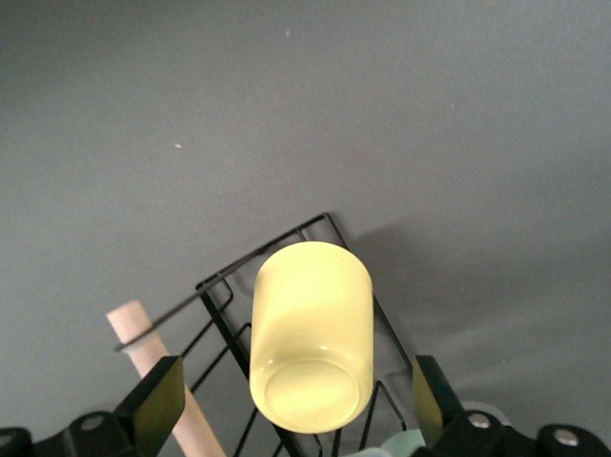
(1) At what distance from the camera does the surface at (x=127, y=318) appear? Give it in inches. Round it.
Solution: 7 in
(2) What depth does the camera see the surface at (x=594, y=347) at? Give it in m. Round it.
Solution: 0.30 m
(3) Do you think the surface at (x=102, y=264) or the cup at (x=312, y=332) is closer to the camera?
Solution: the cup at (x=312, y=332)
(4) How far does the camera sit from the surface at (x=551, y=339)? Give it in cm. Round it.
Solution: 30 cm
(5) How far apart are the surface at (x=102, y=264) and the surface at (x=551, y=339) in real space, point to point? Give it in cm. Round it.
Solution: 39 cm
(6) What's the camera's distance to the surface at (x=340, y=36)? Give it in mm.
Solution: 301 mm
